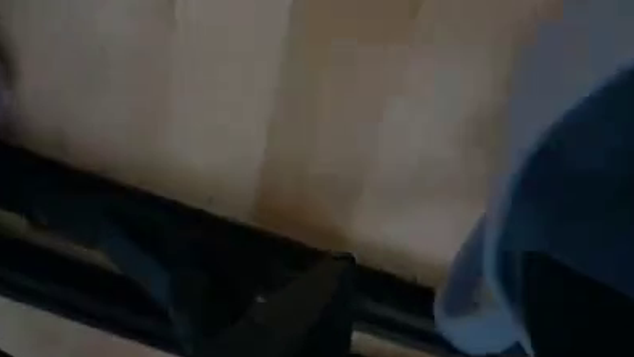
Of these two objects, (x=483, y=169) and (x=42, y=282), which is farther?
(x=42, y=282)

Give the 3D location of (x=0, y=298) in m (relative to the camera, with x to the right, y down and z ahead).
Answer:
(-0.158, 0.061, 0.285)

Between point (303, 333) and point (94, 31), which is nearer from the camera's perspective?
point (303, 333)

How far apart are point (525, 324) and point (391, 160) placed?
11.1 centimetres

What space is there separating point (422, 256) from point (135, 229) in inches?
4.64

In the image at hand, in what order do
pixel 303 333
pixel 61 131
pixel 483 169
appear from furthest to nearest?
pixel 61 131 → pixel 483 169 → pixel 303 333

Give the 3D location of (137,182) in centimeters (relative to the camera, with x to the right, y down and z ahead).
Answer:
(-7.8, 0.2, 24.3)

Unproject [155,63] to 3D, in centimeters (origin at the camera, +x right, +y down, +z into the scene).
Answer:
(-6.1, -4.4, 21.2)

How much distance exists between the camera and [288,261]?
22.0 centimetres

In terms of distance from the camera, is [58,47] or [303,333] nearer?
[303,333]

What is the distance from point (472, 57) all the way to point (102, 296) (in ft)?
0.64

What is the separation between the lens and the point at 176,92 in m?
0.22

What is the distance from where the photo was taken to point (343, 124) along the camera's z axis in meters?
0.20

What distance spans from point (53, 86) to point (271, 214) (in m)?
0.10

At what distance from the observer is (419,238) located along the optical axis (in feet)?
0.71

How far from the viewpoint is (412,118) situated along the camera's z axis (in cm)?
19.3

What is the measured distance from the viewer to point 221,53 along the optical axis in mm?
202

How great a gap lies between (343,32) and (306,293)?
0.405ft

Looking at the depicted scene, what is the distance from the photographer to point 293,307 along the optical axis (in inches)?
3.09

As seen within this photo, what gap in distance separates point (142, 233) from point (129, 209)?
0.52 inches

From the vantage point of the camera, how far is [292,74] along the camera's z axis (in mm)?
198

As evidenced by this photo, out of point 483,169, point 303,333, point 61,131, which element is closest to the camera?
point 303,333

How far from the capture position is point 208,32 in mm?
200
